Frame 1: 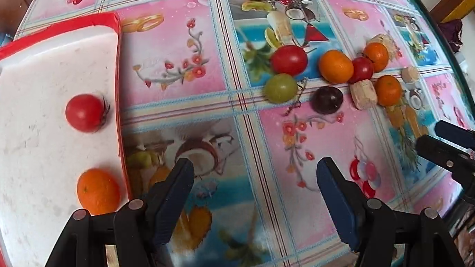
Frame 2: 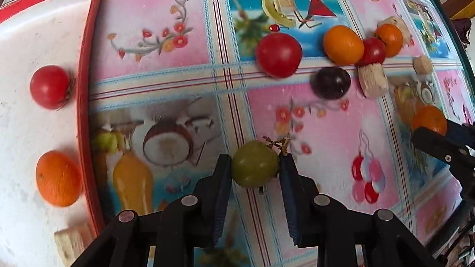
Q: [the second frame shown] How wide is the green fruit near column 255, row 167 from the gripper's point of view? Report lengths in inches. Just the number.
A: 1.1
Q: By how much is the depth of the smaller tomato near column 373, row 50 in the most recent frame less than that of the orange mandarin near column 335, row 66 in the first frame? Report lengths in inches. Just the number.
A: 1.0
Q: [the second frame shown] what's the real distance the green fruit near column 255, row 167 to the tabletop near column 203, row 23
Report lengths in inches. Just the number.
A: 4.6
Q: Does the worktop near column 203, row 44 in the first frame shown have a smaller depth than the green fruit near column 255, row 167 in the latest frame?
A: No
